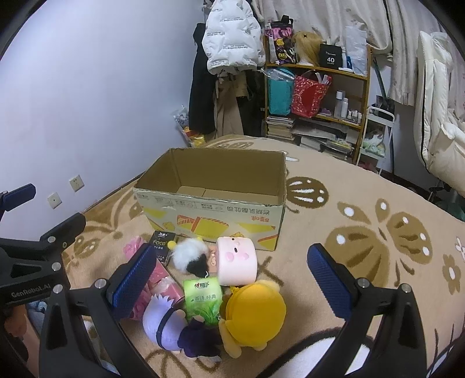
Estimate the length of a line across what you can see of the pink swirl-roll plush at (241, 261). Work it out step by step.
Physical size ≈ 5.4 cm
Opposite edges: (216, 261), (257, 261)
Size in the image = 257 - 216 = 41 px
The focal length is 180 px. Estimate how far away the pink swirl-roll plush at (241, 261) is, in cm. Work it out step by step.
Distance = focal length × physical size / size in the image = 180 × 5.4 / 41 = 23.7 cm
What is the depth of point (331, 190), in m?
0.400
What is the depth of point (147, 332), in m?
0.153
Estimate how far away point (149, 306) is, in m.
0.182
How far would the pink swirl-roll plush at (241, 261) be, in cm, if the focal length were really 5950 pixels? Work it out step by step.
Distance = focal length × physical size / size in the image = 5950 × 5.4 / 41 = 783.7 cm
